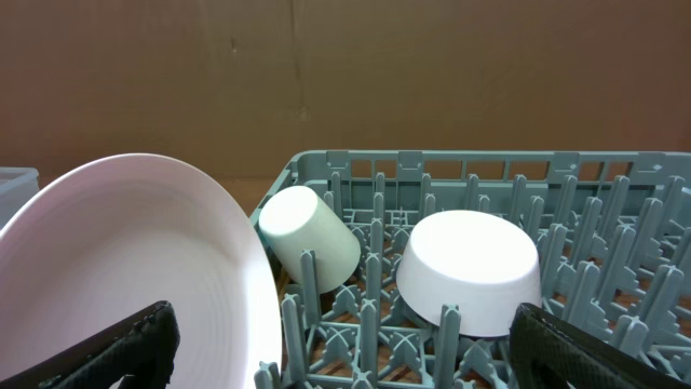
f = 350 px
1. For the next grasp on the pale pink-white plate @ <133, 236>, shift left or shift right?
Left.
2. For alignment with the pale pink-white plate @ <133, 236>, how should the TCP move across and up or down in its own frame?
4.5 in to the left, 1.1 in down.
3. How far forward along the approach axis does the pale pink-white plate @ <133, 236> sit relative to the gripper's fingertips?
About 3.5 in.
